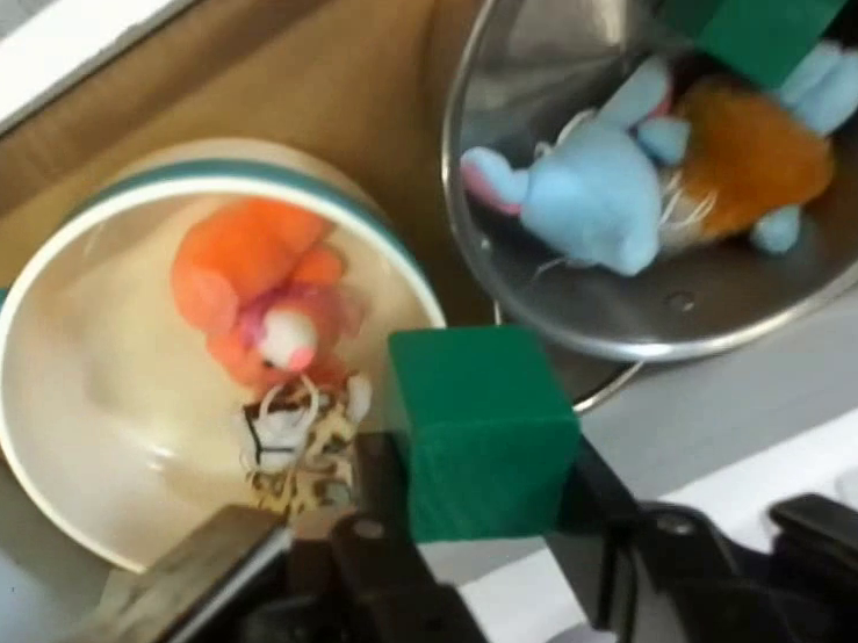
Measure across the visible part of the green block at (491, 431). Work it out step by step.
Actual size ≈ 3.0 cm
Edge pixels: (408, 442), (581, 421)
Apparent size = √((581 - 408)² + (442 - 421)²) = 174 px
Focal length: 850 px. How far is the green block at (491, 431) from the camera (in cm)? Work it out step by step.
Depth = focal length · actual size / apparent size = 850 · 3.0 / 174 = 14.7 cm
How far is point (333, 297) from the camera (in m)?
0.26
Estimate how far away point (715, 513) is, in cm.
20.7
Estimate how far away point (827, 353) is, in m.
0.22
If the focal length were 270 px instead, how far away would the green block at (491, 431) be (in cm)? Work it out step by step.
Depth = focal length · actual size / apparent size = 270 · 3.0 / 174 = 4.7 cm
